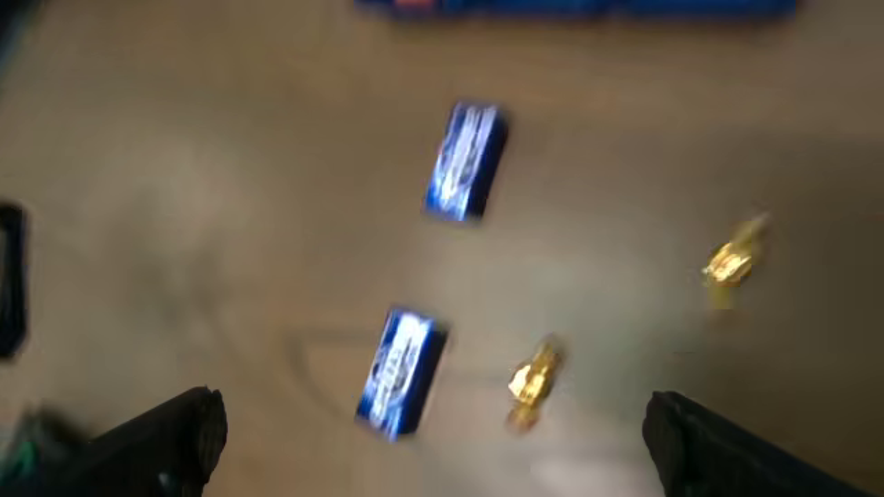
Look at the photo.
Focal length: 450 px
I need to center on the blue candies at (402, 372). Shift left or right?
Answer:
Left.
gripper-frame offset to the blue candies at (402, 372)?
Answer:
1.0 inches left; 5.0 inches down; 5.5 inches forward.
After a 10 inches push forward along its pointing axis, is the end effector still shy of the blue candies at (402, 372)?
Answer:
No.
